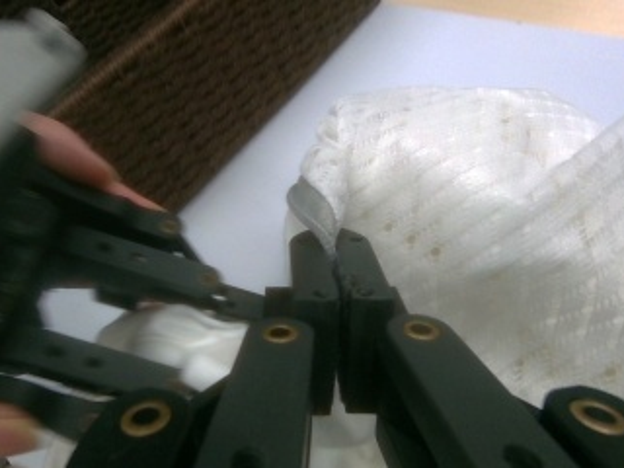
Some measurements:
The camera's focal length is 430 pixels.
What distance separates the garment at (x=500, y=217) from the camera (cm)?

16.5 cm from the camera.

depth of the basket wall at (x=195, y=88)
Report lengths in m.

It's roughly 0.297 m from the lens.

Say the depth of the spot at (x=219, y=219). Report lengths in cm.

Its depth is about 32.1 cm.

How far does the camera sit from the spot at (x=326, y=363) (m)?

The spot at (x=326, y=363) sits about 0.096 m away.

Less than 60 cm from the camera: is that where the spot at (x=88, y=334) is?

Yes.

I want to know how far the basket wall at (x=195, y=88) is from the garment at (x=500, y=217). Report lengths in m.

Roughly 0.225 m in a straight line.

